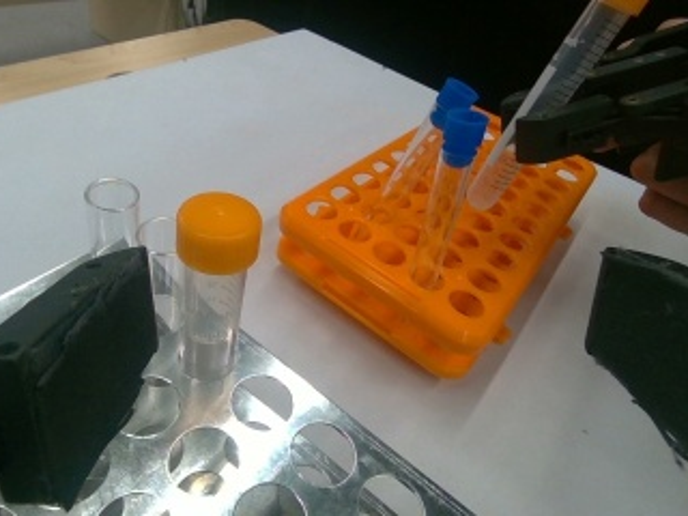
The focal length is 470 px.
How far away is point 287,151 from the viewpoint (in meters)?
0.377

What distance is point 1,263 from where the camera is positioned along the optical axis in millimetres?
235

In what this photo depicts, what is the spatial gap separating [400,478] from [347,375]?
0.107m

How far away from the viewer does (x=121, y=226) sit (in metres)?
0.133

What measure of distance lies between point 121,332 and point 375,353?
0.190 m

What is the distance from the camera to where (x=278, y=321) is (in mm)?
251

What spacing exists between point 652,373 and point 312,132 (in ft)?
1.184

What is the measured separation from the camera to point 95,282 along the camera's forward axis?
0.232 feet

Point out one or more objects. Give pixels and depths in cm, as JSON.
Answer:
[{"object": "metal rack", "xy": [297, 441], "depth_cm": 13.2}, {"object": "orange-capped tube", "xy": [218, 280], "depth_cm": 11.4}]

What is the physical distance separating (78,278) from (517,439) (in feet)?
0.734

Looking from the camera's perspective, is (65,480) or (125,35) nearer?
(65,480)

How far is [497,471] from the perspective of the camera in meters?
0.219

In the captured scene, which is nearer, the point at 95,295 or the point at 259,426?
the point at 95,295

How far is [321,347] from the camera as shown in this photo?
9.71 inches

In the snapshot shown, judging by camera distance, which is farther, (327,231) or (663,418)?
(327,231)

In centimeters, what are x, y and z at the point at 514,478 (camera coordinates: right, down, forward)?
(7.9, 10.2, 21.9)

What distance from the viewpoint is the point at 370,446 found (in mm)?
136

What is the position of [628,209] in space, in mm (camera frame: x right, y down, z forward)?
(252, -43, 424)
